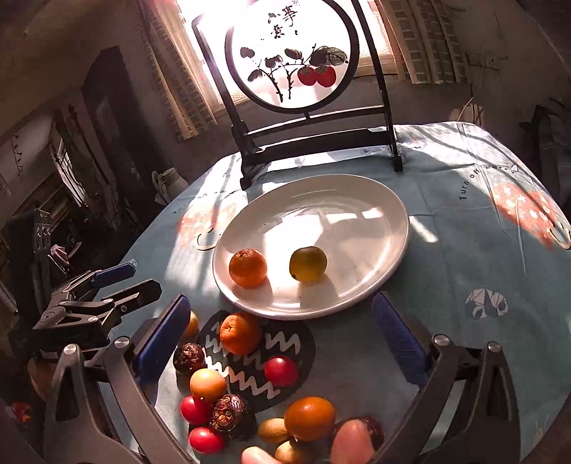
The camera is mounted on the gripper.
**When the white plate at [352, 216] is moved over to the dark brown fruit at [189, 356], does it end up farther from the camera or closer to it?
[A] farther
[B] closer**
[B]

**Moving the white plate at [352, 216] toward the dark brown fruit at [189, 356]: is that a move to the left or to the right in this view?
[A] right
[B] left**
[B]

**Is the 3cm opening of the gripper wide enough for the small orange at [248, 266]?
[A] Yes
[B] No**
[B]

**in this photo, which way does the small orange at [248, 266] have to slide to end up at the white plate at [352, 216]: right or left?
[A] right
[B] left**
[A]

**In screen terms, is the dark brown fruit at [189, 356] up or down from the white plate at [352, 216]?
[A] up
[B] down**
[B]

